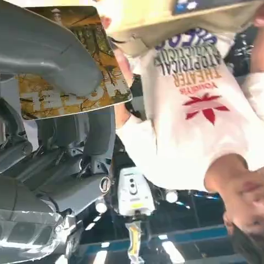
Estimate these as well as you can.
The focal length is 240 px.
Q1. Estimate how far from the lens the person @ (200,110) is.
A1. 82.5 centimeters

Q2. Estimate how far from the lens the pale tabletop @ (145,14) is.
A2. 51.7 centimeters

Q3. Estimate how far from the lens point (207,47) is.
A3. 87.3 centimeters

